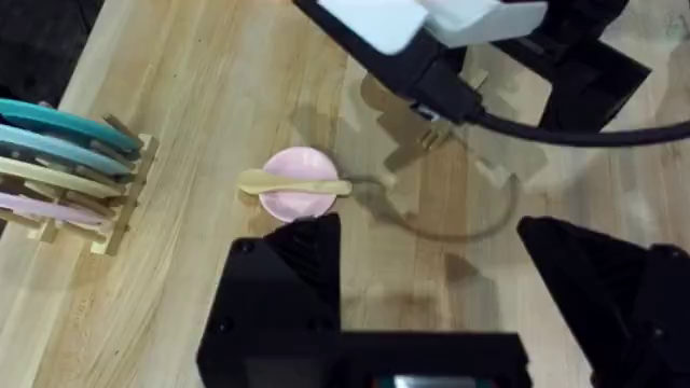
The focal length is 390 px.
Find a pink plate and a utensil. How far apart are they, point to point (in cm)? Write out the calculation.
Pink plate: at (300, 162), depth ≈ 39.4 cm
Utensil: at (257, 182), depth ≈ 37.7 cm
Difference across the image ≈ 4.5 cm
Depth difference = 39.4 - 37.7 = 1.7 cm
Distance = sqrt(difference across the image^2 + depth difference^2) = sqrt(4.5^2 + 1.7^2) = 4.8 cm
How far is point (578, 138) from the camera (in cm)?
15.0
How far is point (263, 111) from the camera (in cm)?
42.7
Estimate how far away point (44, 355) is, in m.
0.349
